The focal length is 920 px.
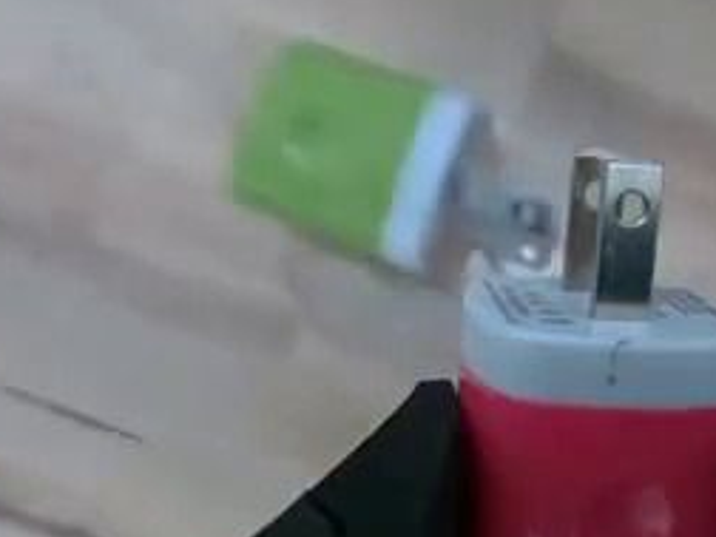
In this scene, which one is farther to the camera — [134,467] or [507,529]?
[134,467]

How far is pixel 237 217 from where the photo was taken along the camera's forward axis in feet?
0.584

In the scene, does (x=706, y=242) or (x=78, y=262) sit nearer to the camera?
(x=706, y=242)

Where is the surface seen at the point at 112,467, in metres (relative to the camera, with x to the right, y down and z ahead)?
(-0.044, 0.036, 0.178)

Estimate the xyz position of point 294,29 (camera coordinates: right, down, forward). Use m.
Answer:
(-0.011, -0.045, 0.180)

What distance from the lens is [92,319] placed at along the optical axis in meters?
0.182

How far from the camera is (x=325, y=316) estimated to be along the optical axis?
172 millimetres

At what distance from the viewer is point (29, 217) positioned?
18.8 centimetres

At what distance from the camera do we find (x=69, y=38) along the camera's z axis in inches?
7.50

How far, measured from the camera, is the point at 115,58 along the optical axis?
0.616 ft

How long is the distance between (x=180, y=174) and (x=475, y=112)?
2.24 inches

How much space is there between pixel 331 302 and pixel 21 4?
0.285ft

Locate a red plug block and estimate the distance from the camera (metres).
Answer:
(603,473), 0.086 metres

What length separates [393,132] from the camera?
163 mm

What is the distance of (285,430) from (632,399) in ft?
0.314

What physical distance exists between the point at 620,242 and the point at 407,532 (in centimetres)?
4.4

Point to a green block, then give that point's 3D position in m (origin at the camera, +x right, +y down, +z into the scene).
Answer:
[342, 154], at (-0.002, -0.020, 0.166)

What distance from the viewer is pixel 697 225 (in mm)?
158

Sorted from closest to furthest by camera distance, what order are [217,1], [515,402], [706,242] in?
[515,402], [706,242], [217,1]
